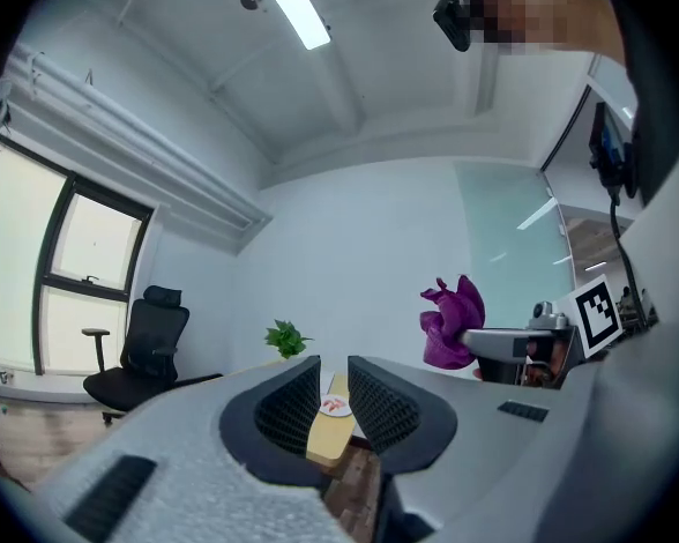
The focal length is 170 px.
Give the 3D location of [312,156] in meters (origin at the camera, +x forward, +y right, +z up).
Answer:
(2.116, -0.364, 1.573)

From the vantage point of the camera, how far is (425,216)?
1285 millimetres

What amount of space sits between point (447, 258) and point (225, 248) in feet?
7.635

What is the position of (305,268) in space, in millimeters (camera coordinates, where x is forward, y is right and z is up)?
(1594, -315, 27)

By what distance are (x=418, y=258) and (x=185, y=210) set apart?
7.460 feet

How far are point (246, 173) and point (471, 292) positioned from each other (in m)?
2.589

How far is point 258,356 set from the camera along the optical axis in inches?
63.41

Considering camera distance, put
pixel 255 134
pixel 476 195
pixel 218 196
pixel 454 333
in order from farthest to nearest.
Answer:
1. pixel 255 134
2. pixel 218 196
3. pixel 476 195
4. pixel 454 333

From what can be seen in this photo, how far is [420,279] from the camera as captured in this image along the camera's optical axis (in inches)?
47.79

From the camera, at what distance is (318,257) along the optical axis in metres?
1.566

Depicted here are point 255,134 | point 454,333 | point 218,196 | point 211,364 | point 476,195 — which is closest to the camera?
point 454,333

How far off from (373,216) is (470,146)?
1.359 m

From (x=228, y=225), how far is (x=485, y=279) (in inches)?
105.29

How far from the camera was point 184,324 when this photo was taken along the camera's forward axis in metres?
1.100

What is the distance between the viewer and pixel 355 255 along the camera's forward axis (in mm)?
1436

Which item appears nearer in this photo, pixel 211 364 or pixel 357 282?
pixel 357 282

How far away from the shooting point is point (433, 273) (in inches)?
46.84

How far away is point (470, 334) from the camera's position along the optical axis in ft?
0.471

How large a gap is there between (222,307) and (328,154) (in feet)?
7.714

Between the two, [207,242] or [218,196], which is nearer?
[218,196]

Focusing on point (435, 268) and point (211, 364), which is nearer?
point (435, 268)

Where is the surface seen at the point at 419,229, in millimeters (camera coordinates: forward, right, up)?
(1285, 630, 330)

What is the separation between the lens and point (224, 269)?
1892mm
